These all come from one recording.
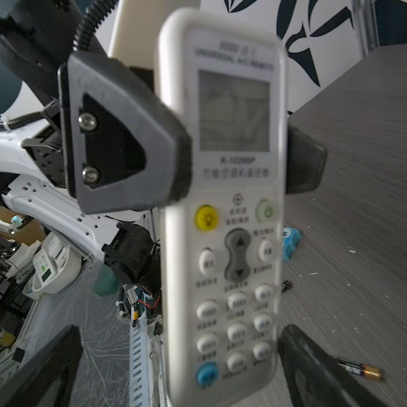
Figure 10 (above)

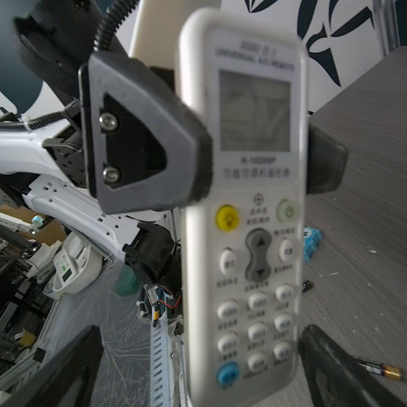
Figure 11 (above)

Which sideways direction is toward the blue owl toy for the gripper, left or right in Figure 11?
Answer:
Right.
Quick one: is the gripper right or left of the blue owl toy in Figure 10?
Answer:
Left.
